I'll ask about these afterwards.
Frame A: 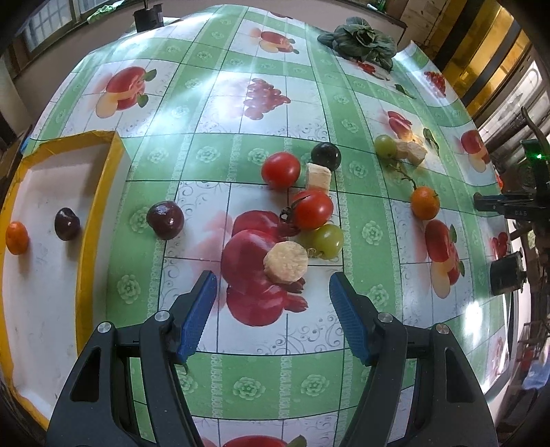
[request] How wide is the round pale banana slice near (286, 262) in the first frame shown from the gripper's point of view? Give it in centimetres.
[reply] about 3.2 cm
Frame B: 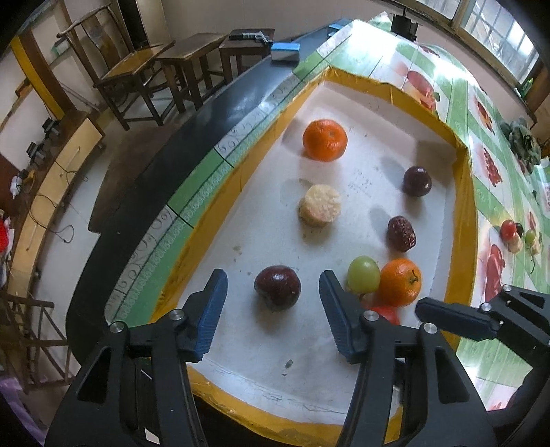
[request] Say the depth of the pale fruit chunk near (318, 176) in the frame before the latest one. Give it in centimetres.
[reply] about 16.1 cm
